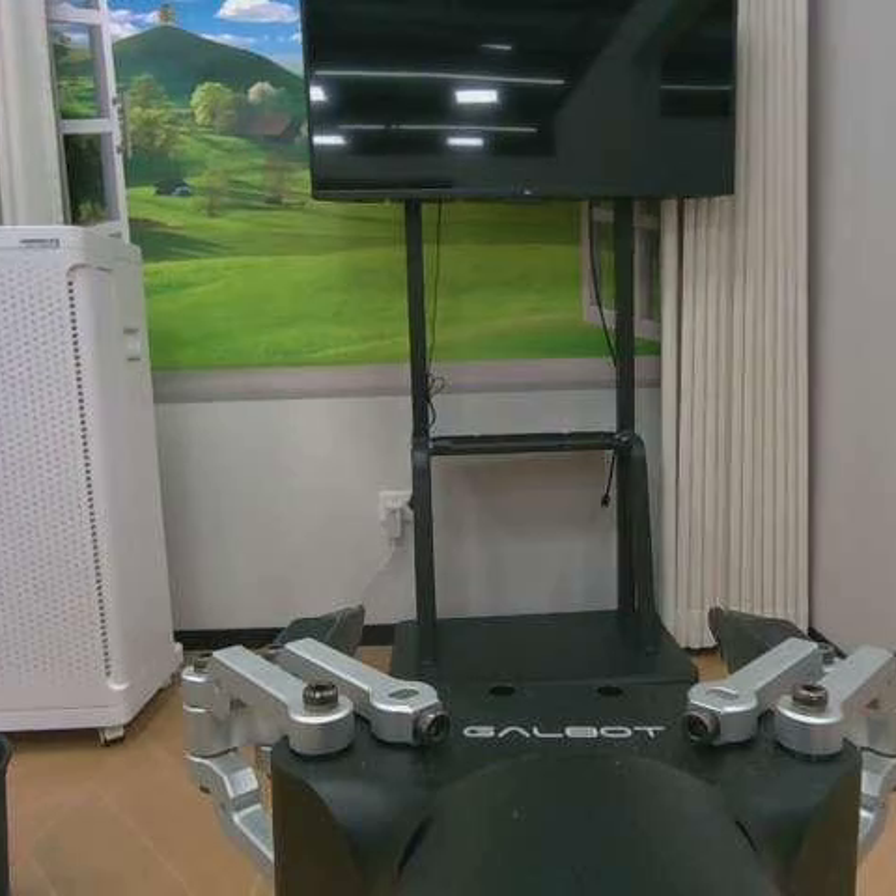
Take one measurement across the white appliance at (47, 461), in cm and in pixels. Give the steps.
Physical span ≈ 100.3 cm
Endpoints: (47, 226), (47, 728)
Span in pixels = 728 - 226 = 502 px
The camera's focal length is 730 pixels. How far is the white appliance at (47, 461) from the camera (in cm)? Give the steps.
Depth = focal length * physical span / span in pixels = 730 * 100.3 / 502 = 145.9 cm
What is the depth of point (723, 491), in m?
1.855
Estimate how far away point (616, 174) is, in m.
1.649
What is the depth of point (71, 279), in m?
1.371
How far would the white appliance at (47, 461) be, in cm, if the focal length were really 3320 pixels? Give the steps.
Depth = focal length * physical span / span in pixels = 3320 * 100.3 / 502 = 663.3 cm
